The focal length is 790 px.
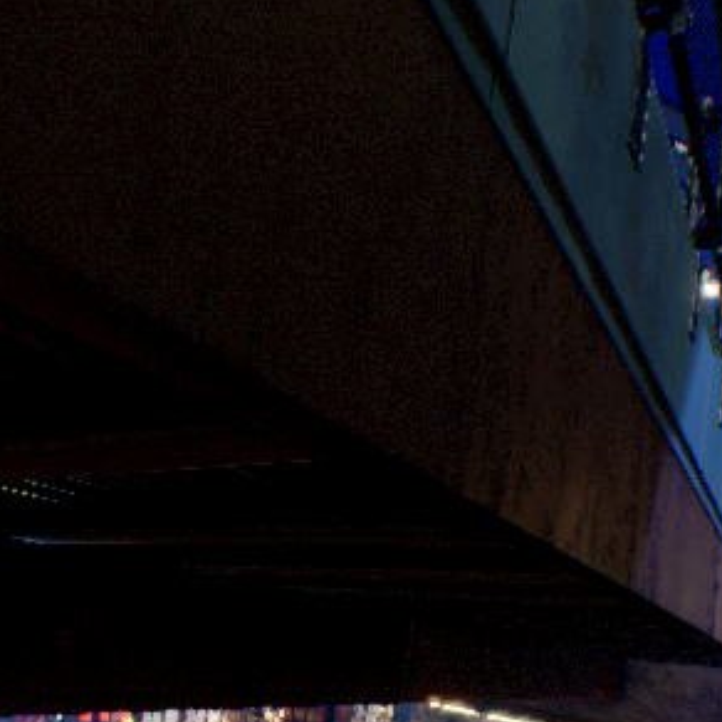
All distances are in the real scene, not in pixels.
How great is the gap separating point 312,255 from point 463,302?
90cm

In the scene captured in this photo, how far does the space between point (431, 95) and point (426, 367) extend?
2.31 ft

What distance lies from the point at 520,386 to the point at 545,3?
1.26m

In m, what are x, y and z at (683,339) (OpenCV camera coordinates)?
(2.18, -0.05, 6.36)

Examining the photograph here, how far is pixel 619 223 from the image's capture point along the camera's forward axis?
170 inches

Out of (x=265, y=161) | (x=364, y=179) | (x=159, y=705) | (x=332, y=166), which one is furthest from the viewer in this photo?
(x=159, y=705)

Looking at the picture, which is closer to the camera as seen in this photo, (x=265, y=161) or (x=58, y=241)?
(x=58, y=241)

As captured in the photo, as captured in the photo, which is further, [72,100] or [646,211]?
[646,211]

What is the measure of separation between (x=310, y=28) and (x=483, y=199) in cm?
106

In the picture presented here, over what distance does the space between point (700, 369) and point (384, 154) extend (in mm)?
5858

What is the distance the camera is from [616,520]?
4.72 m

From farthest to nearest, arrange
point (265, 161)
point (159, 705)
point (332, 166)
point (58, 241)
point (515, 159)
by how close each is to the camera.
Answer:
point (159, 705) → point (515, 159) → point (332, 166) → point (265, 161) → point (58, 241)

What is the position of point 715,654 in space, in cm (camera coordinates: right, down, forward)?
(700, 606, 1690)

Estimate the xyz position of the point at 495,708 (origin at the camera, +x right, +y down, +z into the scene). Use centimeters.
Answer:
(459, 1201, 2687)

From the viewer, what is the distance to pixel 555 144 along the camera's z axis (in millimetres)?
3294

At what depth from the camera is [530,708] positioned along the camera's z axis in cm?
2645

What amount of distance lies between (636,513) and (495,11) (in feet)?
11.4

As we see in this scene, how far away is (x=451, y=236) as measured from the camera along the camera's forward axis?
2.49 metres

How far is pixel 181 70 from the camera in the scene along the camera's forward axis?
1412 millimetres

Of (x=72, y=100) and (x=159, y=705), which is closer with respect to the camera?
(x=72, y=100)

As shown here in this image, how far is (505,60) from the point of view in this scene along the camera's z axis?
2787 millimetres

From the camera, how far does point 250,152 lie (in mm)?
1587

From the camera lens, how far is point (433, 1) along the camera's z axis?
236cm
